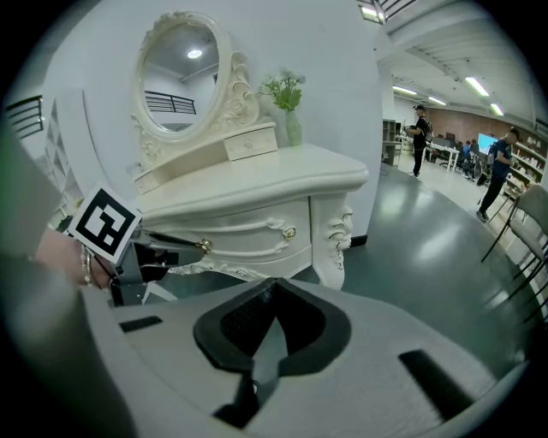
From the camera, how far is the spot at pixel (241, 292)? Report lengths in cm. Answer: It's about 8.1 cm away.
Taking the spot at pixel (306, 181) as the reference, how far behind it is the spot at pixel (199, 269) in depth? Report lengths in cm. Answer: It's 14.6 cm deeper.
How far off is the spot at pixel (185, 292) from whoever took this picture? Report lengths in cm. Answer: The camera is 73.2 cm from the spot at pixel (185, 292).
How far away from the viewer does the spot at pixel (246, 276) sit? Report lengths in cm. Answer: Somewhere near 27.5 cm.
What depth would a depth sensor at the camera report for the spot at pixel (271, 226)? Report lengths in cm. Answer: Looks like 20.0 cm.
